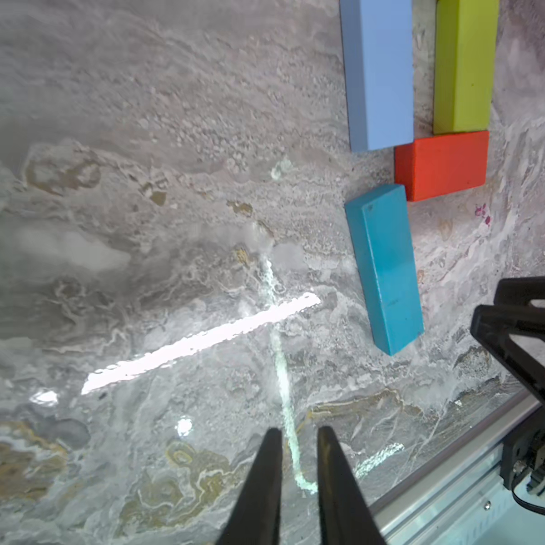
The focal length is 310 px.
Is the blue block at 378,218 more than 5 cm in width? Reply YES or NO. NO.
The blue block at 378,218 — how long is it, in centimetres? Around 9.1 cm.
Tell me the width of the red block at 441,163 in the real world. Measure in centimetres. Around 3.0 cm.
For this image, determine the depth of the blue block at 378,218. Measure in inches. Around 6.1 in.
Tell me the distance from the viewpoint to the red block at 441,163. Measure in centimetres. Around 16.5 cm.
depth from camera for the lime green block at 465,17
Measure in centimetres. Around 15.0 cm.
